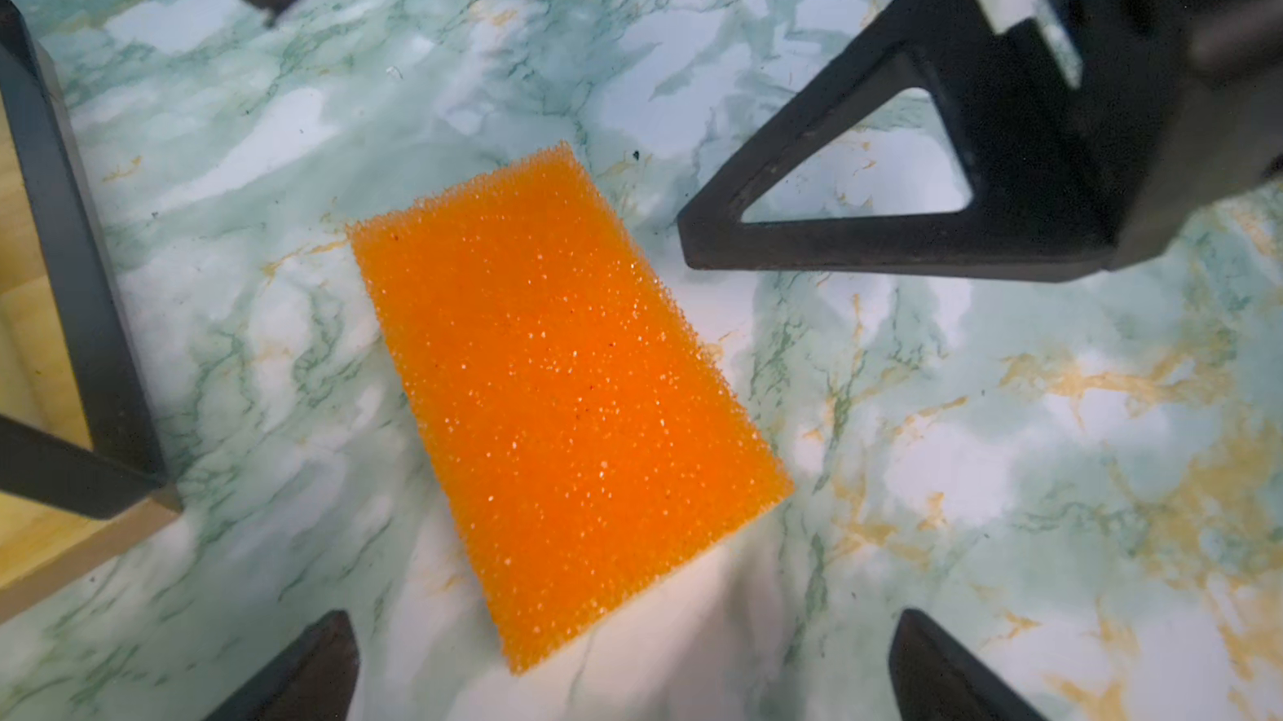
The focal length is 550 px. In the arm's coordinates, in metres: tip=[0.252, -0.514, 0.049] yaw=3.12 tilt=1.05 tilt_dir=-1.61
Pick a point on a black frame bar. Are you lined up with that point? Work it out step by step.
Black frame bar: pixel (12, 466)
Where the gripper would land, going straight down: (611, 657)
Offset right in the image: about -0.104 m
Offset up in the image: about 0.025 m
Image right, in the arm's axes = (cos(yaw), sin(yaw)) = (cos(3.12), sin(3.12)) = (-1.000, 0.022)
Image up, in the arm's axes = (-sin(yaw), cos(yaw)) = (-0.022, -1.000)
Move = offset right * image right + offset up * image up = -0.104 * (-1.000, 0.022) + 0.025 * (-0.022, -1.000) = (0.103, -0.027) m
Target = tip + move = (0.252, -0.514) + (0.103, -0.027) = (0.355, -0.541) m
Length of the move = sqrt(0.103^2 + (-0.027)^2) = 0.106 m
Lined up (within 0.02 m)? 0.106 >= 0.02, so no
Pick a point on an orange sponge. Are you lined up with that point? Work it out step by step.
Orange sponge: pixel (599, 455)
Where the gripper would land, going straight down: (611, 657)
Offset right in the image: about -0.003 m
Offset up in the image: about 0.035 m
Image right, in the arm's axes = (cos(yaw), sin(yaw)) = (cos(3.12), sin(3.12)) = (-1.000, 0.022)
Image up, in the arm's axes = (-sin(yaw), cos(yaw)) = (-0.022, -1.000)
Move = offset right * image right + offset up * image up = -0.003 * (-1.000, 0.022) + 0.035 * (-0.022, -1.000) = (0.002, -0.035) m
Target = tip + move = (0.252, -0.514) + (0.002, -0.035) = (0.254, -0.549) m
Length of the move = sqrt(0.002^2 + (-0.035)^2) = 0.035 m
Lined up (within 0.02 m)? 0.035 >= 0.02, so no
